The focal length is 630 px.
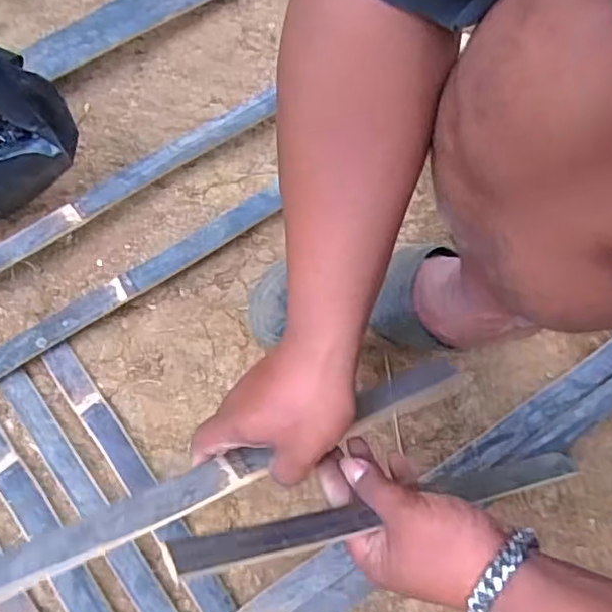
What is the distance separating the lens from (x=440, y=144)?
33.5cm

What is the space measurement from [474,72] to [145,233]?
435mm

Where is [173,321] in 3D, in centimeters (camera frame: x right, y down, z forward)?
(-13.4, 1.5, 61.6)

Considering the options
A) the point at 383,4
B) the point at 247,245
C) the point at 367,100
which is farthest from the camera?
the point at 247,245

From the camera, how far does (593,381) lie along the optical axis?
2.070ft

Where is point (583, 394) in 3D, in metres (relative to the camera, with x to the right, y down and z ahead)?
(0.252, 0.083, 0.627)

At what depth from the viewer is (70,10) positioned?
0.708m

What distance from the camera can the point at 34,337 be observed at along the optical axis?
561mm

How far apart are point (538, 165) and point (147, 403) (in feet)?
1.424

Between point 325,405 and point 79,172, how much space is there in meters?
0.420

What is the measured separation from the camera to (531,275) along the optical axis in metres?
0.325

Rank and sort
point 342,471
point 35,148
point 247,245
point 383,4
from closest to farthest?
point 383,4
point 342,471
point 35,148
point 247,245

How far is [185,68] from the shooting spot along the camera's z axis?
0.702 metres

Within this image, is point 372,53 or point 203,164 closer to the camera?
point 372,53

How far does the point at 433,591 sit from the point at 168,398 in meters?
0.303

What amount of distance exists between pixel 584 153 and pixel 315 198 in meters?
0.142

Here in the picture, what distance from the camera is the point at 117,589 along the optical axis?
1.758 feet

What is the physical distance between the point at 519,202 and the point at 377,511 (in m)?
0.227

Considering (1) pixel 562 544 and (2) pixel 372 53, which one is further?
(1) pixel 562 544

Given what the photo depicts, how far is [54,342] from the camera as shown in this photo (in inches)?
22.33

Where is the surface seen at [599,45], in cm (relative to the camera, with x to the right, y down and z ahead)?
(9.3, -8.4, 22.2)

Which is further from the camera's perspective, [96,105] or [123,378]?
[96,105]

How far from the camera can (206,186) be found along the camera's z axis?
0.653 meters
